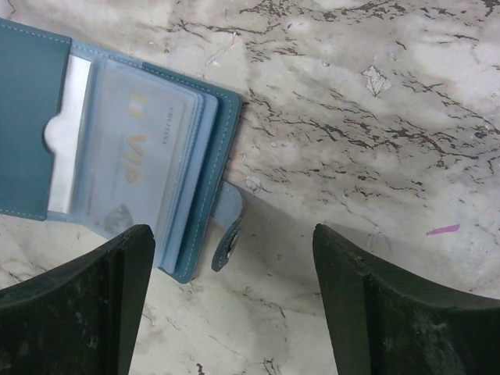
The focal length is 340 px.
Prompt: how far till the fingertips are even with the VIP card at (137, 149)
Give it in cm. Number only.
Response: 5.1

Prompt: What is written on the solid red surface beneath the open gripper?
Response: The surface is not red; it is pale with dark marbling.

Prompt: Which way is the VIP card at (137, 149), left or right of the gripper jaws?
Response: left

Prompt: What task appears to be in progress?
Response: The gripper appears to be positioned to handle a card holder lying on a marbled surface.

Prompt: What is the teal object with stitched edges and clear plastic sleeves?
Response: A card holder

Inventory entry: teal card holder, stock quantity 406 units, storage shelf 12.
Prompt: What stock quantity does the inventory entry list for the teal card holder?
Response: 406 units

